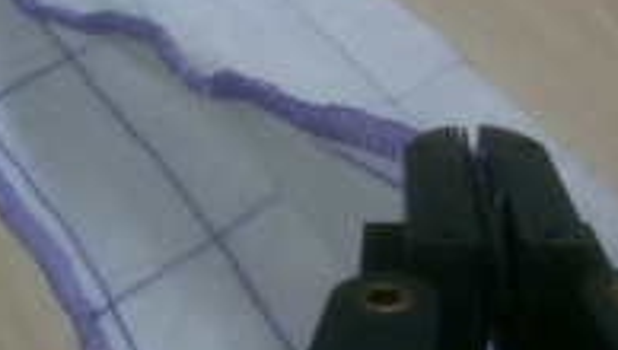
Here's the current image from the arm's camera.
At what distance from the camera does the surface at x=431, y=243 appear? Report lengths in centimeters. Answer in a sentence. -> The surface at x=431, y=243 sits 7.8 centimeters from the camera.
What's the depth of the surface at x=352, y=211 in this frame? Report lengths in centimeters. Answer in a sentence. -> Looking through the camera, the surface at x=352, y=211 is about 19.0 centimeters away.
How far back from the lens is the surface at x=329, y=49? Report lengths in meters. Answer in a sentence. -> The range from the camera to the surface at x=329, y=49 is 0.233 meters.
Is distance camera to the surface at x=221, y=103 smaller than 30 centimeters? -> Yep.
